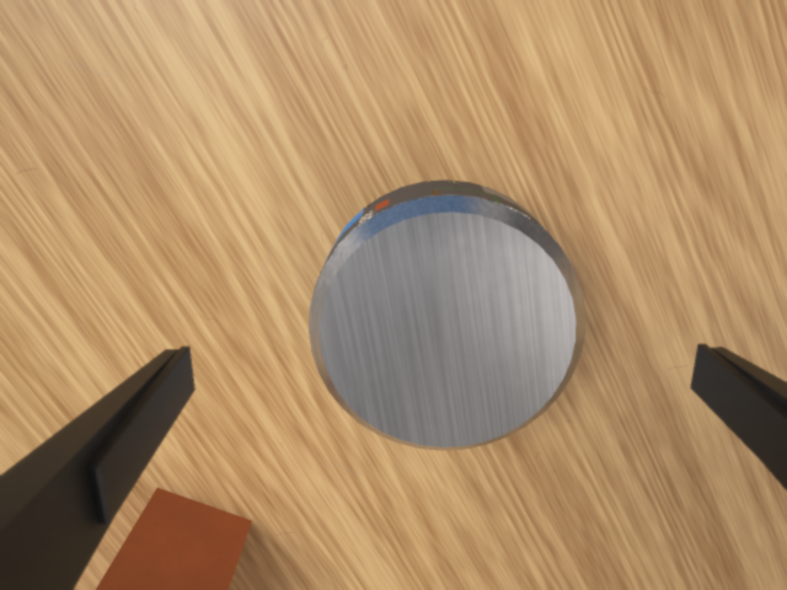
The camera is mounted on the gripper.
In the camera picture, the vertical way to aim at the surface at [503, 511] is down.
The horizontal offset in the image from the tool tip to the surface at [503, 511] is 1.4 inches to the right.
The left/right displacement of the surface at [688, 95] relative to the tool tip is 3.3 inches to the right.
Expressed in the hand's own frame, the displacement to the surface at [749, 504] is 5.2 inches to the right, 4.3 inches down and 3.9 inches forward.
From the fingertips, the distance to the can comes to 2.7 inches.
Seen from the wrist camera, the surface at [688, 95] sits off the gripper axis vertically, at 1.8 inches up.
